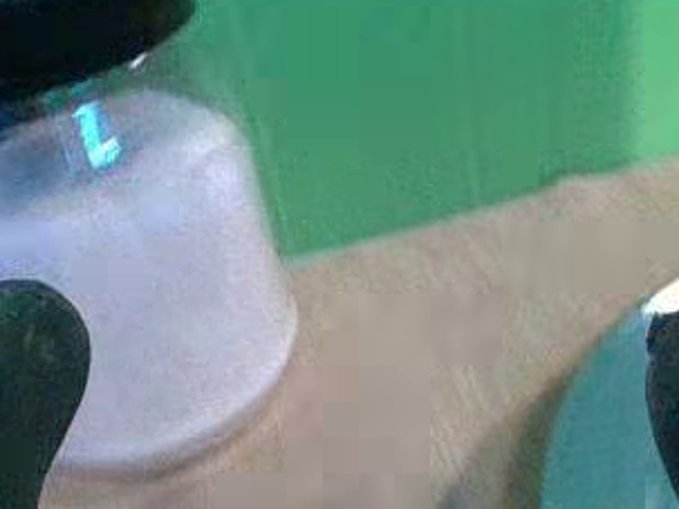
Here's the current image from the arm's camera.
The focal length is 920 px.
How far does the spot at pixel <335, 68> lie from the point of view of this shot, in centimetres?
Estimated at 33.9 centimetres.

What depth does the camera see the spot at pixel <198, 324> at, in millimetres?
Its depth is about 269 millimetres.

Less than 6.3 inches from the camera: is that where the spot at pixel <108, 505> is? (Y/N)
N

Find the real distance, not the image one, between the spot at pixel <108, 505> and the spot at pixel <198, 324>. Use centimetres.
I'd say 7.5 centimetres.

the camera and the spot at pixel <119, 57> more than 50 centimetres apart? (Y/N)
N

